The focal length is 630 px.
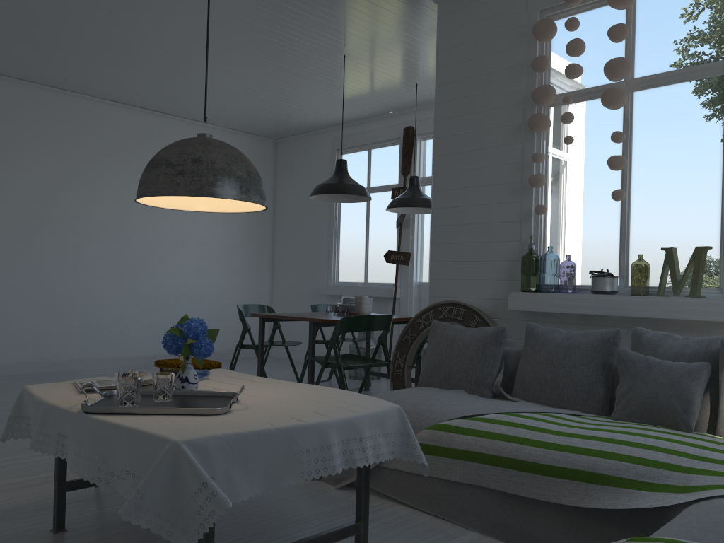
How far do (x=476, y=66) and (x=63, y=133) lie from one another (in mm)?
5760

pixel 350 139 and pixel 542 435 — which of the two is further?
pixel 350 139

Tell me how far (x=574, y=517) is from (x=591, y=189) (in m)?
2.40

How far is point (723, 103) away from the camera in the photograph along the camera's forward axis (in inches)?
151

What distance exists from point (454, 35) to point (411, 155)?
10.9 feet

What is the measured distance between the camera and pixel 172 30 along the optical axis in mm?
6123

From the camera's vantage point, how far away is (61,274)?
820cm

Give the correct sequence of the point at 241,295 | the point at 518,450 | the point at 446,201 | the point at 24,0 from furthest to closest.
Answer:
the point at 241,295 > the point at 24,0 > the point at 446,201 > the point at 518,450

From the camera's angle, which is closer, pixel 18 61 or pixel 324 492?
pixel 324 492

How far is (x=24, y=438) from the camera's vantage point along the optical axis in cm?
291

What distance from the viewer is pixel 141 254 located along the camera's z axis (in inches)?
353

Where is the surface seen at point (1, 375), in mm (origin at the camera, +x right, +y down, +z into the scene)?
(-4424, 1130, 7684)

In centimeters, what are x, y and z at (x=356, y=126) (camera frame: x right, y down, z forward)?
(-8, -232, 930)

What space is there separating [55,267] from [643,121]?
7.13 metres

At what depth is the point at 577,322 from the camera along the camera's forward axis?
14.4 feet

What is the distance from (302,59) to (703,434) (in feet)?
17.7

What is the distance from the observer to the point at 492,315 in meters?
4.86

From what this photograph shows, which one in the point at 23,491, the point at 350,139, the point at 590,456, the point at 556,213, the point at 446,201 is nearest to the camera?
the point at 590,456

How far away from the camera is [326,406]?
271 cm

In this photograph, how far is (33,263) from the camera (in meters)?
7.95

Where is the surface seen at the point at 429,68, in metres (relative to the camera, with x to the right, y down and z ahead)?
(0.75, -2.38, 6.95)

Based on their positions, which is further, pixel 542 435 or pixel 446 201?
pixel 446 201

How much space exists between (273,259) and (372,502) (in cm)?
740
